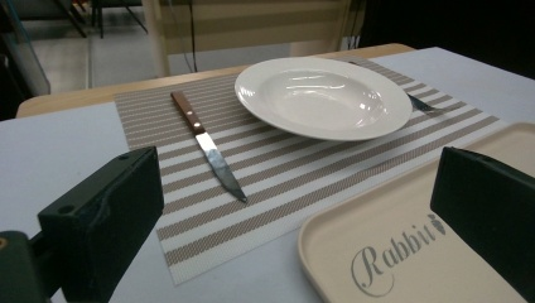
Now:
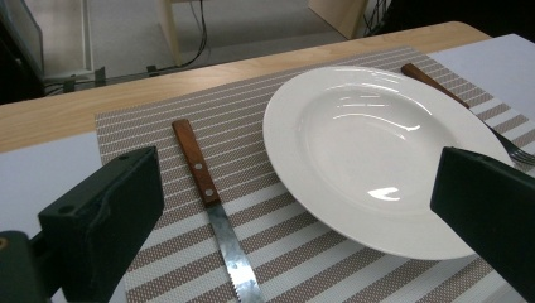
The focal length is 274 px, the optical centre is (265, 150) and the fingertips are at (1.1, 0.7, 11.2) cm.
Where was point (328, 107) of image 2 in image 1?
[283, 82]
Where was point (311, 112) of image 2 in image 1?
[271, 84]
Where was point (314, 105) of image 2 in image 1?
[273, 79]
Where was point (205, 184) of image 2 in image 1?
[194, 120]
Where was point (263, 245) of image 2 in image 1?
[237, 153]
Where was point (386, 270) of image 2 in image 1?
[329, 162]
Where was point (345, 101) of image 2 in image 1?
[297, 79]
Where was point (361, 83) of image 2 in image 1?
[308, 67]
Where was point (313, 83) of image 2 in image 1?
[270, 67]
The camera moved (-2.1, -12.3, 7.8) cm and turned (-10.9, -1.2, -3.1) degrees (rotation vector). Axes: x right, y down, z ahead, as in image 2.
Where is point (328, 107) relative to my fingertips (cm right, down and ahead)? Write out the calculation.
Same point in image 1: (283, 82)
Lens distortion: small
Without the rotation = (283, 82) rotated by (10.9, 1.2, 3.1) degrees = (296, 24)
Parallax in y = 24 - 107 = -83 px
Pixels from centre = 24 - 150 = -126 px
Depth = (focal length × move down - pixels from centre × move ahead) / parallax = (274 × (-12.3) - (-126) × 7.8) / (-83) = (-3370.2 - (-982.8)) / (-83) = -2387.4 / (-83) = 28.8 cm
Right of the camera = (x - centre x) × depth / focal length = (328 - 265) × 28.8 / 274 = 6.6 cm
Down from the camera = (y - centre y) × depth / focal length = (107 - 150) × 28.8 / 274 = -4.5 cm
From the fingertips = (right, down, depth) - fingertips = (6.6, -4.5, 28.8) - (1.1, 0.7, 11.2) = (5.5, -5.2, 17.6) cm
Between the fingers? no
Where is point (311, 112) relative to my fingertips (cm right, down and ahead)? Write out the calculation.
Same point in image 1: (271, 84)
Lens distortion: small
Without the rotation = (271, 84) rotated by (10.9, 1.2, 3.1) degrees = (283, 26)
Parallax in y = 26 - 112 = -86 px
Pixels from centre = 26 - 150 = -124 px
Depth = (focal length × move down - pixels from centre × move ahead) / parallax = (274 × (-12.3) - (-124) × 7.8) / (-86) = (-3370.2 - (-967.2)) / (-86) = -2403 / (-86) = 27.9 cm
Right of the camera = (x - centre x) × depth / focal length = (311 - 265) × 27.9 / 274 = 4.7 cm
Down from the camera = (y - centre y) × depth / focal length = (112 - 150) × 27.9 / 274 = -3.9 cm
From the fingertips = (right, down, depth) - fingertips = (4.7, -3.9, 27.9) - (1.1, 0.7, 11.2) = (3.6, -4.6, 16.7) cm
Between the fingers? no
